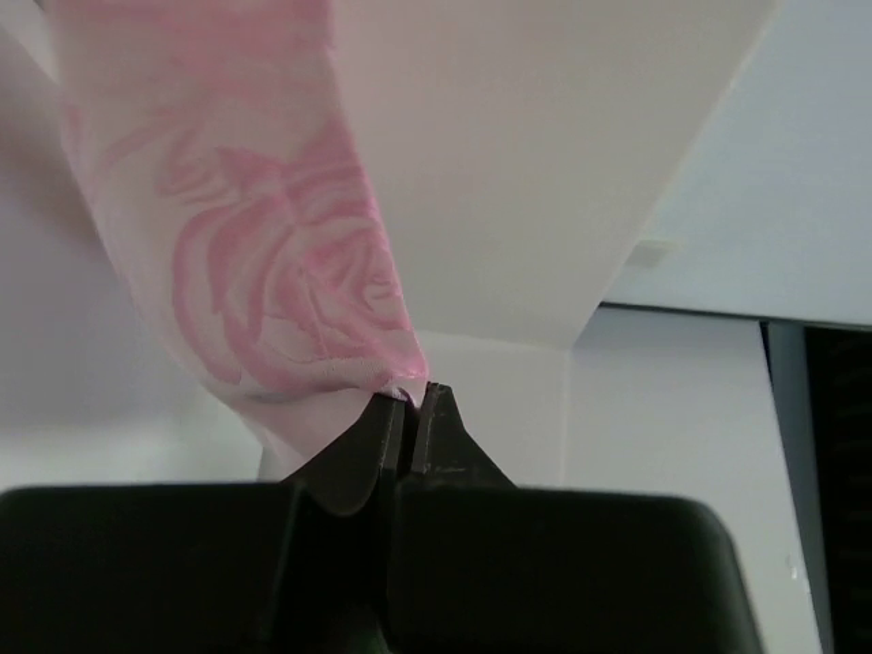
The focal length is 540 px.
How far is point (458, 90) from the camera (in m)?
0.447
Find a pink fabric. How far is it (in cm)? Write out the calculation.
Location: (220, 170)
Edge pixels: (107, 251), (366, 181)
Span in the image = √((366 − 107)² + (251 − 181)²) = 268 px
Physical span ≈ 8.5 cm
Distance = focal length × physical span ÷ span in the image = 540 × 8.5 ÷ 268 = 17.1 cm
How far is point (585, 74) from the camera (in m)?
0.410
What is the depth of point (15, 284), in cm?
42.3
